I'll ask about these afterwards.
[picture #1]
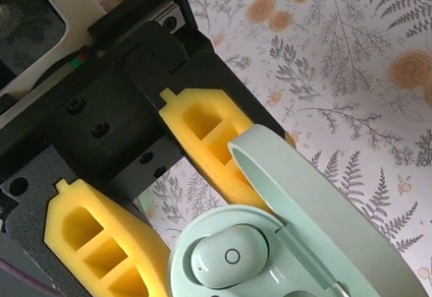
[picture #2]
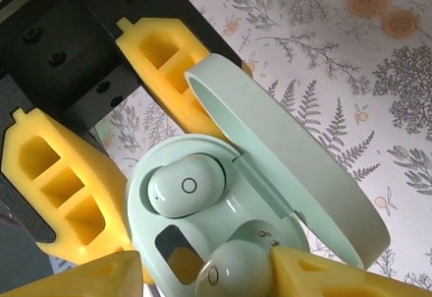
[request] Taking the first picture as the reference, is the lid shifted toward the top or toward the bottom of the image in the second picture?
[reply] toward the top
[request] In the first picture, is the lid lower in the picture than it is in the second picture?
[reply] yes
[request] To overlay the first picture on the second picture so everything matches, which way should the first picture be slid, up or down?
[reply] up
